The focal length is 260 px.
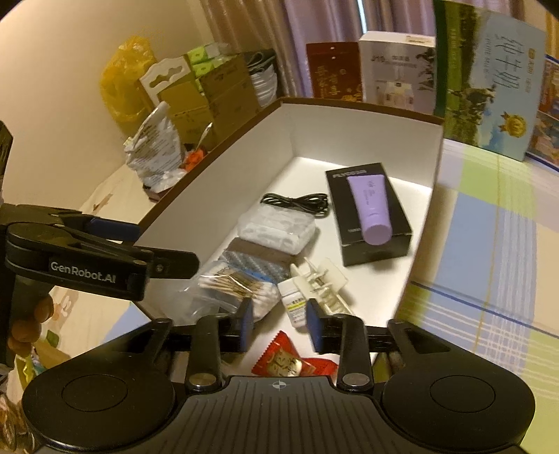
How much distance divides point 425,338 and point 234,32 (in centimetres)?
187.4

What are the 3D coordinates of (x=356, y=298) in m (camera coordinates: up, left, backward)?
(-0.060, -0.081, -0.261)

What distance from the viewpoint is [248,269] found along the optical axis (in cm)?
28.5

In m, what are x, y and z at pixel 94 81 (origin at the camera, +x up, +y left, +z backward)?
(0.859, 0.999, -0.948)

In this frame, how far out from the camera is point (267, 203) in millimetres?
349

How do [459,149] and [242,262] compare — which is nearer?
[242,262]

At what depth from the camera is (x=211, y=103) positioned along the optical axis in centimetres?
92.0

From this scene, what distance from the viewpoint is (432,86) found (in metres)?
0.329

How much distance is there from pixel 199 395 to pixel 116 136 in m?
1.629

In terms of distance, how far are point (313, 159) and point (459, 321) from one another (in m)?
0.325

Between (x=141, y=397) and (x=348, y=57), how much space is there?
1.724ft

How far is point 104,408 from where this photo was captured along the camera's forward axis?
1.52 inches

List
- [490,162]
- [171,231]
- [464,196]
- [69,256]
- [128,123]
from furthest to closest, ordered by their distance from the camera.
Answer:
[128,123] > [490,162] > [464,196] > [171,231] > [69,256]

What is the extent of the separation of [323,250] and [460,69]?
371 mm

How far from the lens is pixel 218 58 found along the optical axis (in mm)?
1023

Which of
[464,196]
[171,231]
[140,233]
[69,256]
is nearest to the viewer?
[69,256]

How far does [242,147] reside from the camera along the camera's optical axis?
32.5 centimetres

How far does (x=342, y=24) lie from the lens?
0.961 metres

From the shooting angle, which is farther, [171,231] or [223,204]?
[223,204]

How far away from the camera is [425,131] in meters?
0.268

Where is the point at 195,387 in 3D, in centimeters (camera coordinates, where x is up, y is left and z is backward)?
(-3.6, 2.0, -5.4)

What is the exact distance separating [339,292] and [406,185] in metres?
0.192

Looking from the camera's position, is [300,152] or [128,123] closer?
[300,152]
